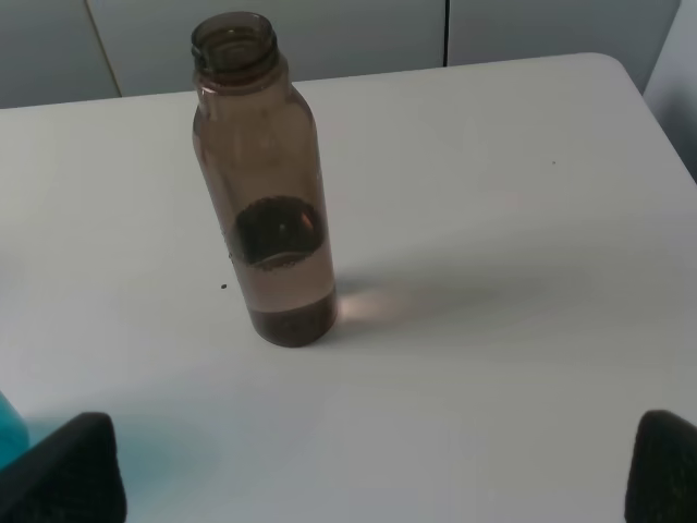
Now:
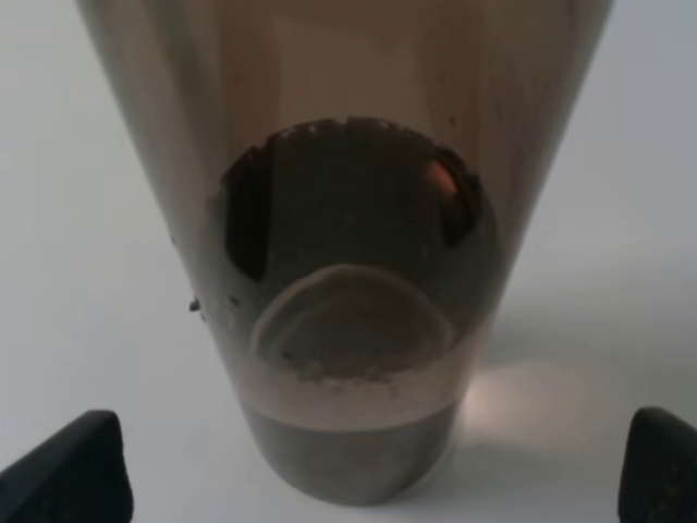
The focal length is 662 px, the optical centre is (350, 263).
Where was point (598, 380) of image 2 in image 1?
[370, 281]
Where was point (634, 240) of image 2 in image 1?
[390, 224]
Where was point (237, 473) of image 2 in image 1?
[220, 335]
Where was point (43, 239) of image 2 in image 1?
[119, 261]
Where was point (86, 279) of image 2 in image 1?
[142, 274]
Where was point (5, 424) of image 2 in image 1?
[119, 331]
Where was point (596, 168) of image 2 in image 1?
[374, 196]
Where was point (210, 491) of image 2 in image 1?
[210, 342]
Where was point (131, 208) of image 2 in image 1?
[157, 243]
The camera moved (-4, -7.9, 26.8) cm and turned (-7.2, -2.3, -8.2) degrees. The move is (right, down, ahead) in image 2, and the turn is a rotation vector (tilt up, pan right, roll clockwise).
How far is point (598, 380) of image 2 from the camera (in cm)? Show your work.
Match in image 1: (370, 281)
Lens distortion: small
Without the rotation = (370, 281) rotated by (7.2, 2.3, 8.2) degrees = (400, 202)
Disparity in x = 400 - 598 = -198 px
Pixels from centre = 400 - 350 = 50 px
Depth = (focal length * move right - pixels from centre * move ahead) / disparity = (662 * (-4) - 50 * 26.8) / (-198) = (-2648 - 1340) / (-198) = -3988 / (-198) = 20.1 cm
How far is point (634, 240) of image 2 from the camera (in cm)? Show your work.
Match in image 1: (390, 224)
Lens distortion: small
Without the rotation = (390, 224) rotated by (7.2, 2.3, 8.2) degrees = (429, 148)
Disparity in x = 429 - 634 = -205 px
Pixels from centre = 429 - 350 = 79 px
Depth = (focal length * move right - pixels from centre * move ahead) / disparity = (662 * (-4) - 79 * 26.8) / (-205) = (-2648 - 2117.2) / (-205) = -4765.2 / (-205) = 23.2 cm
